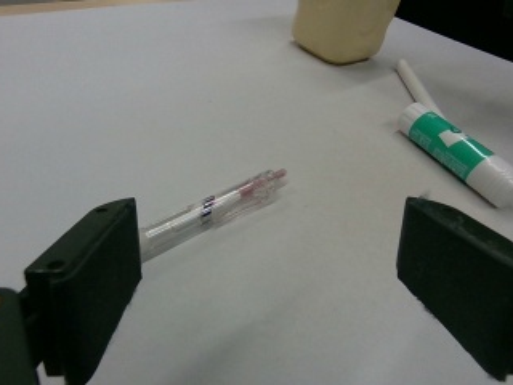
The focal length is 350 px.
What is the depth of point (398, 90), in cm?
35.4
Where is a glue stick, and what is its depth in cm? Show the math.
Pixel: (478, 167)
Edge pixels: (451, 171), (473, 139)
Size in pixels = sqrt((473 - 451)**2 + (171 - 139)**2) = 39 px
Actual size ~ 2.5 cm
Depth = focal length * actual size / size in pixels = 350 * 2.5 / 39 = 22.4 cm
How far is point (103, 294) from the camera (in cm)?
7.3
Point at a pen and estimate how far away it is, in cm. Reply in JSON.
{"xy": [247, 196], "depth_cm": 20.6}
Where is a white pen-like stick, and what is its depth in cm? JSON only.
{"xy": [412, 84], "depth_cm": 35.1}
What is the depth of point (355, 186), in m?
0.228
